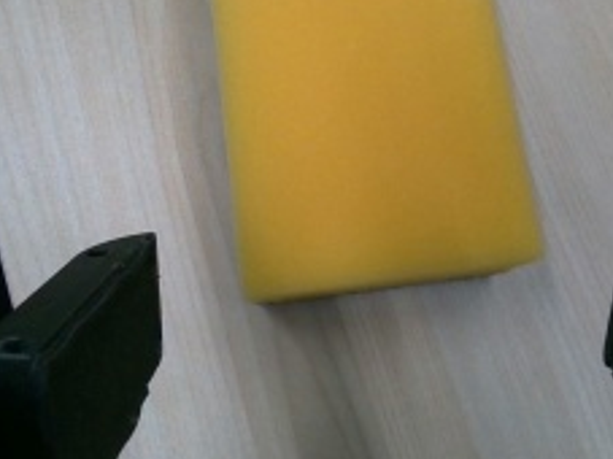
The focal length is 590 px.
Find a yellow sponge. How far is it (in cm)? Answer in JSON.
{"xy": [379, 176], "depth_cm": 13.3}
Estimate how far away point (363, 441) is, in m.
0.158
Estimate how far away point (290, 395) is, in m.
0.159
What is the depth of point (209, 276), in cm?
16.3
